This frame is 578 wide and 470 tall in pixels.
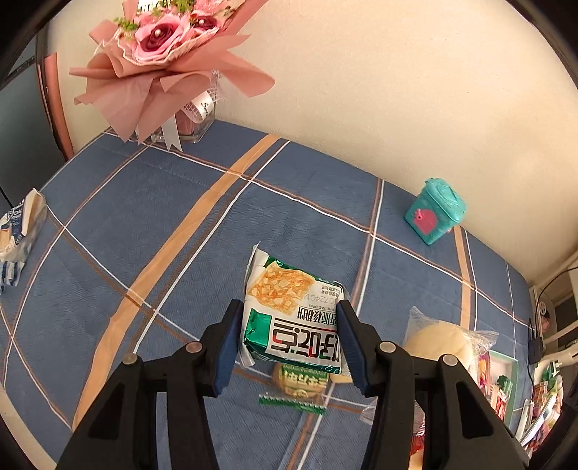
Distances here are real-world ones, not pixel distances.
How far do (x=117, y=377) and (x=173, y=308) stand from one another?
166mm

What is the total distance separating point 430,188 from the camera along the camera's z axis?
281 millimetres

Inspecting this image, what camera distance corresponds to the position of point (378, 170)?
1.367 ft

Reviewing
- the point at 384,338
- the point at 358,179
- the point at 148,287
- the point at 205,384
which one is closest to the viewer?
the point at 205,384

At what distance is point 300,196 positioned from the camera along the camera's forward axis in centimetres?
31.7

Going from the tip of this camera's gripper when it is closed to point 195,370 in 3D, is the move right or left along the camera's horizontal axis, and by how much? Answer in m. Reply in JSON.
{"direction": "left", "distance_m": 0.032}

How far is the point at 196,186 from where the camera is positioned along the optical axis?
0.295m

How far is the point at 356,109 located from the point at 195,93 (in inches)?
11.36

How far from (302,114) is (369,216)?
247 mm

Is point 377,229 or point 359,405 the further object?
point 377,229

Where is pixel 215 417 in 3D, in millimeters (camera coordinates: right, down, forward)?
(-69, 160, 157)

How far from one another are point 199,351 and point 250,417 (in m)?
0.154

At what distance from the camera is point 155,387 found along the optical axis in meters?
0.060

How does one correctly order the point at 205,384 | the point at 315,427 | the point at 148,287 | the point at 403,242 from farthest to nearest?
the point at 403,242, the point at 148,287, the point at 315,427, the point at 205,384

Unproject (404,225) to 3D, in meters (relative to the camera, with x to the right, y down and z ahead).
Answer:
(0.196, -0.039, 0.336)

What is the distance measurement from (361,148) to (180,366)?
0.454m

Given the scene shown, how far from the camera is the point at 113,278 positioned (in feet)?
0.661

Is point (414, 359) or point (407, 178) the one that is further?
point (407, 178)

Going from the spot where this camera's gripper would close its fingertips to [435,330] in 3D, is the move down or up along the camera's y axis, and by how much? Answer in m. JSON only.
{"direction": "down", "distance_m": 0.022}

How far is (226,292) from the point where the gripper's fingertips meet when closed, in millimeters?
118

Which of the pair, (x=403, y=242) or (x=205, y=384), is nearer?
(x=205, y=384)

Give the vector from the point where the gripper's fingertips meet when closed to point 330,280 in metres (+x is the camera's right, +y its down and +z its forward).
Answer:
(0.051, 0.002, 0.126)

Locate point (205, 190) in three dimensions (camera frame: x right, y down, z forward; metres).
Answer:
(-0.117, -0.083, 0.294)

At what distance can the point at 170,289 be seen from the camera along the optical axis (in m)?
0.214

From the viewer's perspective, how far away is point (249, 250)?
0.846ft

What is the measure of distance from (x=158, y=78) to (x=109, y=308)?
0.982ft

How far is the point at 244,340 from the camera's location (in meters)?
0.096
